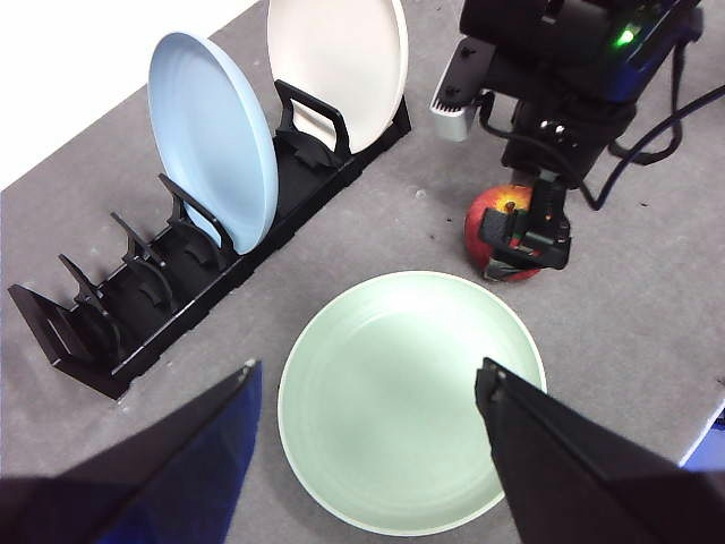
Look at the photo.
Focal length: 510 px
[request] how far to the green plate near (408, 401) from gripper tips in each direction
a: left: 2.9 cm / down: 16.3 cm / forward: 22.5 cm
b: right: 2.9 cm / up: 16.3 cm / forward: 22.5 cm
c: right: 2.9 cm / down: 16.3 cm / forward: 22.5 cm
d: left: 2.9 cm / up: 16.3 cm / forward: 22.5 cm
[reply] c
